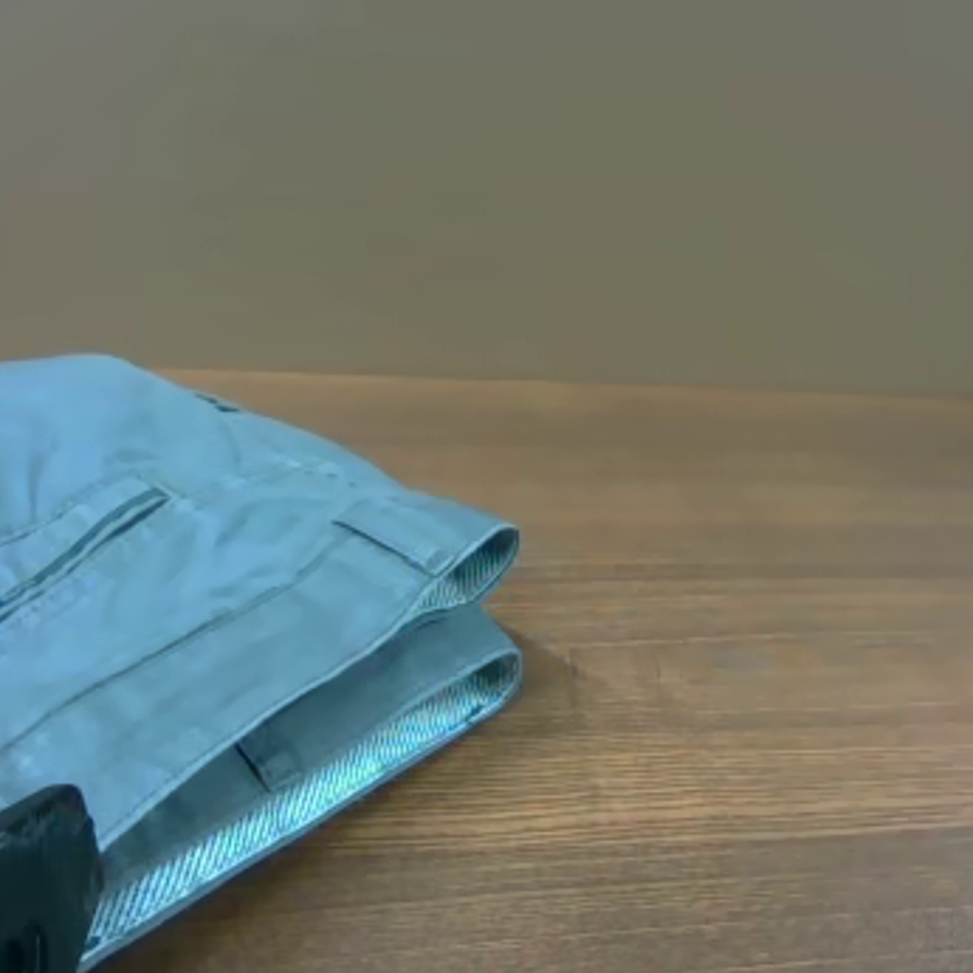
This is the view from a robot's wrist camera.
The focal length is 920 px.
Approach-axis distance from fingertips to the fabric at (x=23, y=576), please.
approximately 17.8 centimeters
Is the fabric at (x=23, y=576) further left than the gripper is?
yes
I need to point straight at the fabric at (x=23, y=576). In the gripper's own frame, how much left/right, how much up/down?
left 16.6 centimeters, down 7.4 centimeters
